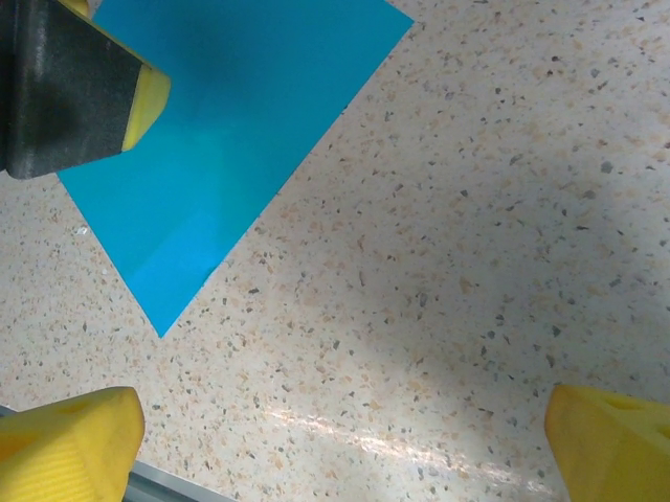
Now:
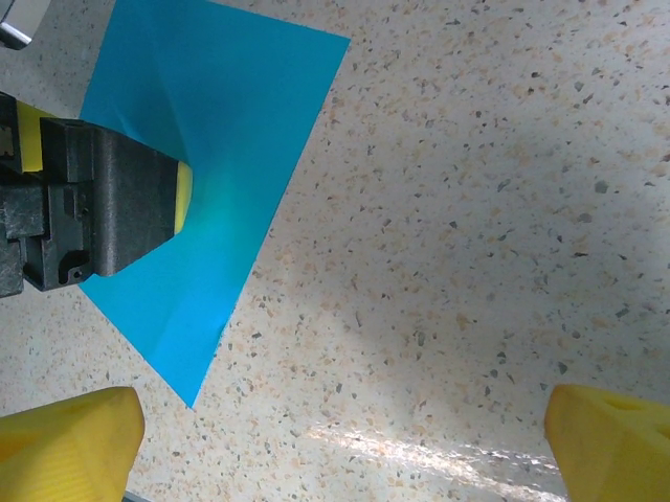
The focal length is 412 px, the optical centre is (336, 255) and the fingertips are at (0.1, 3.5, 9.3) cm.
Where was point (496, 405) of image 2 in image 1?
[491, 364]
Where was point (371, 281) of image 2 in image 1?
[377, 243]
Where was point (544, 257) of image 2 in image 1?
[548, 229]
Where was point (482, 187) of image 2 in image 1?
[495, 160]
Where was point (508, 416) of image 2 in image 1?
[500, 374]
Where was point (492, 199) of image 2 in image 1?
[504, 171]
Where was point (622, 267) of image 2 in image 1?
[619, 241]
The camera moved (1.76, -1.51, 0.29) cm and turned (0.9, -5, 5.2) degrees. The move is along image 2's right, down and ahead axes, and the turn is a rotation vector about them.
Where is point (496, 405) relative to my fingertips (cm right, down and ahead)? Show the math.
Match in image 1: (491, 364)
Lens distortion: small
Without the rotation = (491, 364) rotated by (-0.9, 5, -5.2) degrees = (544, 359)
Parallax in x = 544 - 496 = 48 px
Pixels from centre = 544 - 336 = 208 px
Depth = (focal length * move right - pixels from centre * move ahead) / parallax = (412 * 1.76 - 208 * 0.29) / 48 = (725.12 - 60.32) / 48 = 664.8 / 48 = 13.8 cm
Right of the camera = (x - centre x) * depth / focal length = (496 - 336) * 13.8 / 412 = 5.4 cm
Down from the camera = (y - centre y) * depth / focal length = (405 - 255) * 13.8 / 412 = 5.0 cm
From the fingertips = (right, down, depth) - fingertips = (5.4, 5.0, 13.8) - (0.1, 3.5, 9.3) = (5.3, 1.5, 4.5) cm
Between the fingers? no
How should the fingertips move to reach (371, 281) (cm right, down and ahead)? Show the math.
Match in image 1: (377, 243)
Lens distortion: small
Without the rotation = (377, 243) rotated by (-0.9, 5, -5.2) degrees = (413, 244)
Parallax in x = 413 - 371 = 42 px
Pixels from centre = 413 - 336 = 77 px
Depth = (focal length * move right - pixels from centre * move ahead) / parallax = (412 * 1.76 - 77 * 0.29) / 42 = (725.12 - 22.33) / 42 = 702.79 / 42 = 16.7 cm
Right of the camera = (x - centre x) * depth / focal length = (371 - 336) * 16.7 / 412 = 1.4 cm
Down from the camera = (y - centre y) * depth / focal length = (281 - 255) * 16.7 / 412 = 1.1 cm
From the fingertips = (right, down, depth) - fingertips = (1.4, 1.1, 16.7) - (0.1, 3.5, 9.3) = (1.3, -2.4, 7.4) cm
Between the fingers? no
